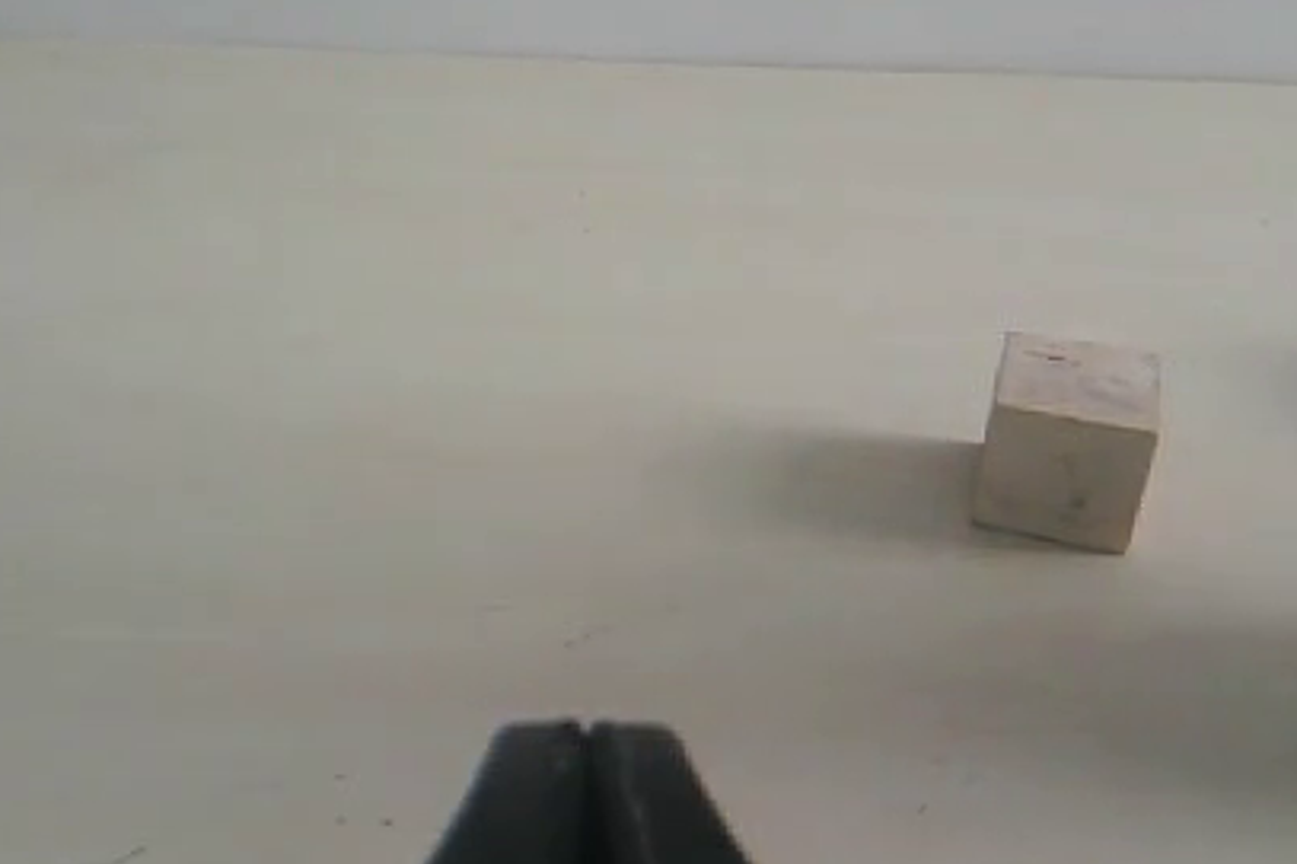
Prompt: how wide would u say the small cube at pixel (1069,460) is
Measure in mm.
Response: 40 mm

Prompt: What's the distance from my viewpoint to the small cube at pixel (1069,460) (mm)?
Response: 398 mm

